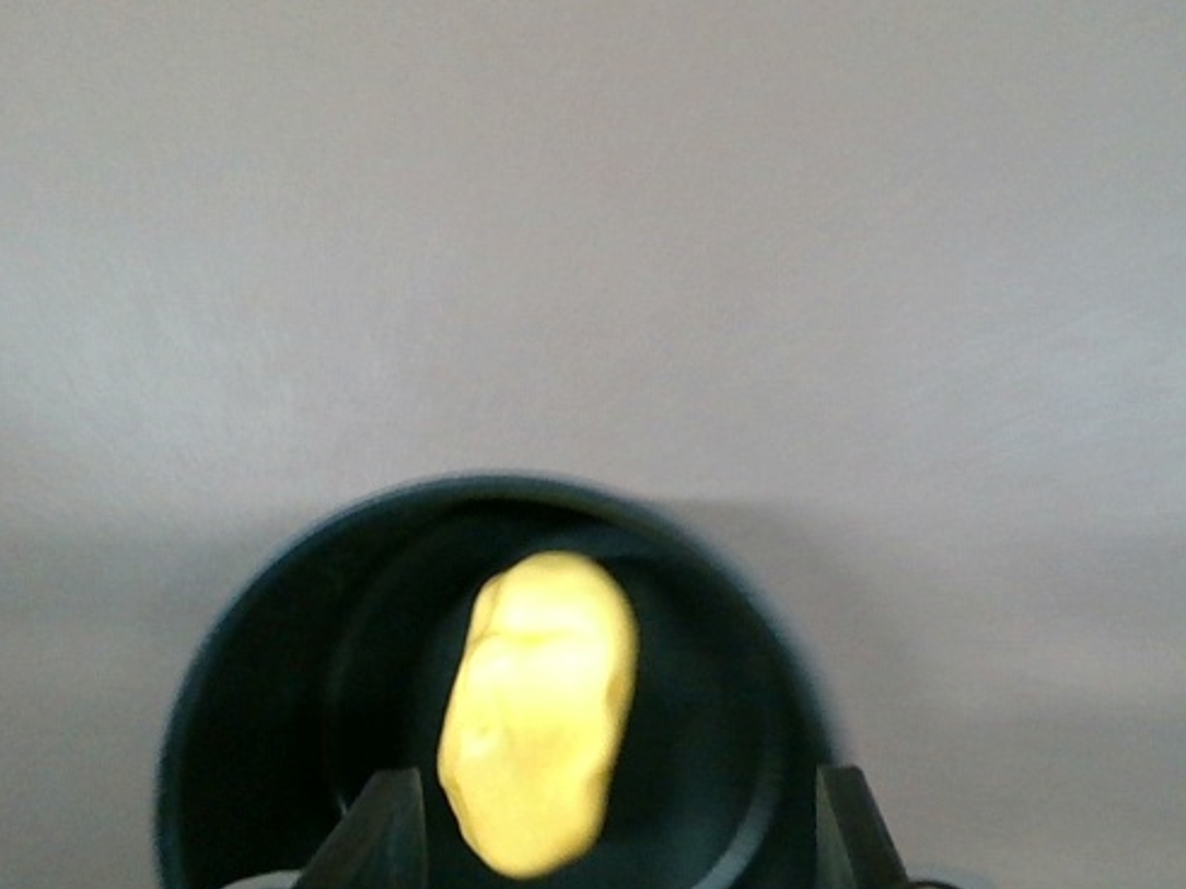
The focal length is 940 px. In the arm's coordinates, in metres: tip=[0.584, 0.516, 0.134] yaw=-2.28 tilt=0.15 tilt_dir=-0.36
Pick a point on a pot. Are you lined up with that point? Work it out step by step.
Pot: at (711, 861)
Spot straight below the gripper: (666, 657)
Gap right in the image ≈ 0.014 m
Gap up in the image ≈ -0.066 m
Image right, in the arm's axes = (cos(yaw), sin(yaw)) = (cos(-2.28), sin(-2.28)) = (-0.651, -0.759)
Image up, in the arm's axes = (-sin(yaw), cos(yaw)) = (0.759, -0.651)
Move = gap right × image right + gap up × image up = 0.014 × (-0.651, -0.759) + (-0.066) × (0.759, -0.651) = (-0.059, 0.032) m
New position = tip + move = (0.584, 0.516) + (-0.059, 0.032) = (0.525, 0.548) m
Distance to move = √((-0.059)² + 0.032²) = 0.067 m
Lined up (within 0.02 m)? 0.067 ≥ 0.02, so no
